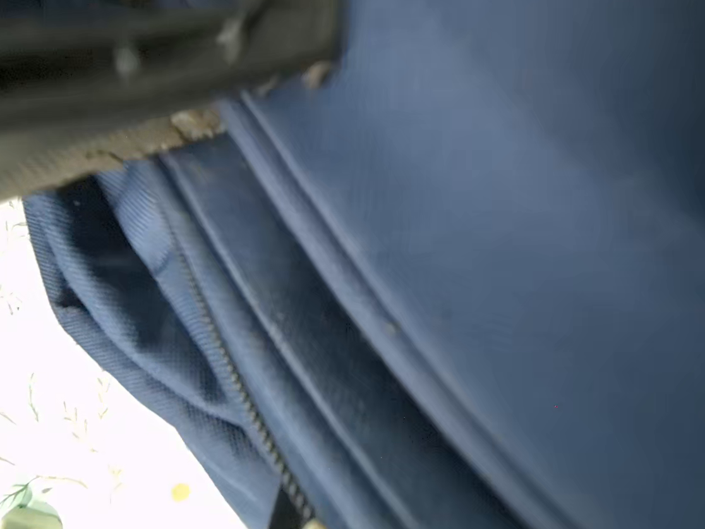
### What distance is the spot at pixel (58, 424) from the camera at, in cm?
19.5 centimeters

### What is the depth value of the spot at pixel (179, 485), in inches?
7.0 inches

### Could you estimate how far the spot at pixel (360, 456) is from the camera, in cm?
8.2 centimeters

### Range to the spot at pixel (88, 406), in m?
0.191 meters

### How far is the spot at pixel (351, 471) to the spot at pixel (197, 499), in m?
0.123 meters

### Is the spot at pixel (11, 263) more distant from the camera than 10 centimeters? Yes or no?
Yes

